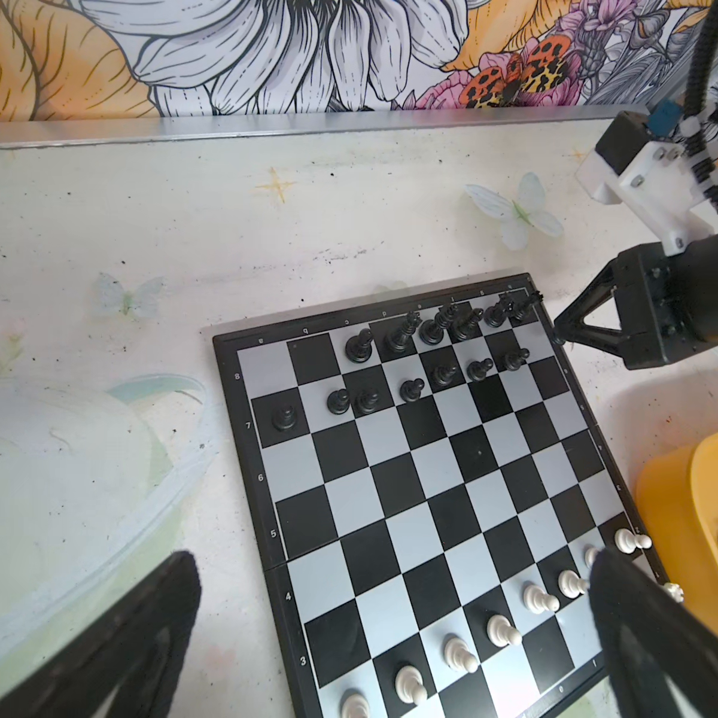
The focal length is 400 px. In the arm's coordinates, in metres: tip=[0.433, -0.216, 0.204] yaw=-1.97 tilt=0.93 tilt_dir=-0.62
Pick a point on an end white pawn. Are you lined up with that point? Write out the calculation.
End white pawn: pixel (409, 679)
Where the gripper would land if it went straight down: (310, 560)
Offset right in the picture ~ 0.061 m
Offset up in the picture ~ -0.058 m
Picture right, in the arm's axes = (cos(yaw), sin(yaw)) = (cos(-1.97), sin(-1.97)) = (-0.389, -0.921)
Picture up, in the arm's axes = (-sin(yaw), cos(yaw)) = (0.921, -0.389)
Move = offset right * picture right + offset up * picture up = 0.061 * (-0.389, -0.921) + (-0.058) * (0.921, -0.389) = (-0.077, -0.034) m
Target = tip + move = (0.433, -0.216) + (-0.077, -0.034) = (0.356, -0.250) m
Length of the move = sqrt((-0.077)**2 + (-0.034)**2) = 0.084 m
Lined up (within 0.02 m)? 0.084 >= 0.02, so no
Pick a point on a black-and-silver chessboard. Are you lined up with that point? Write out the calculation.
Black-and-silver chessboard: pixel (433, 502)
Where the gripper would land if it went straight down: (310, 560)
Offset right in the picture ~ 0.081 m
Offset up in the picture ~ 0.033 m
Picture right, in the arm's axes = (cos(yaw), sin(yaw)) = (cos(-1.97), sin(-1.97)) = (-0.389, -0.921)
Picture up, in the arm's axes = (-sin(yaw), cos(yaw)) = (0.921, -0.389)
Move = offset right * picture right + offset up * picture up = 0.081 * (-0.389, -0.921) + 0.033 * (0.921, -0.389) = (-0.001, -0.087) m
Target = tip + move = (0.433, -0.216) + (-0.001, -0.087) = (0.432, -0.303) m
Length of the move = sqrt((-0.001)**2 + (-0.087)**2) = 0.087 m
Lined up (within 0.02 m)? 0.087 >= 0.02, so no
